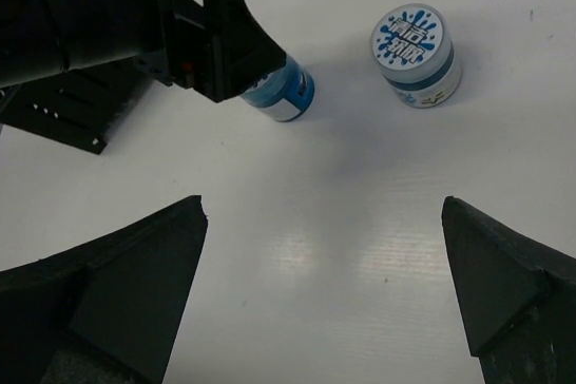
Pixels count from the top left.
(1) Exceeds 4 inches in width: the round blue-white patterned tin at (411, 46)?
Solution: No.
(2) Find the depth of the round blue-white patterned tin at (411, 46).
Solution: 12.8 inches.
(3) How long is the round blue-white patterned tin at (411, 46) in actual size?
Solution: 3.5 inches.
